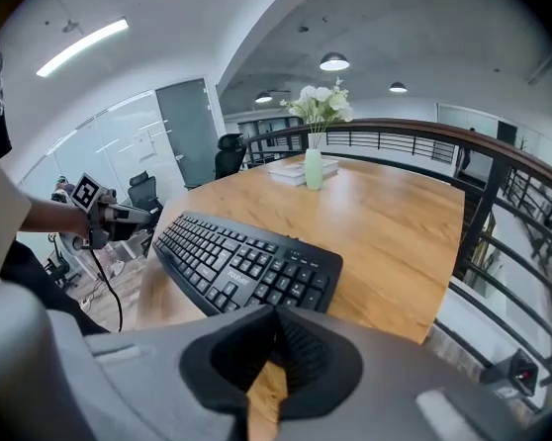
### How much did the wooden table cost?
Can't tell from the photo.

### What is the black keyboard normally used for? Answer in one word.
Typing

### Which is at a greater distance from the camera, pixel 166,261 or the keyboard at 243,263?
pixel 166,261

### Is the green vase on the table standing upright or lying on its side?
The green vase is standing upright.

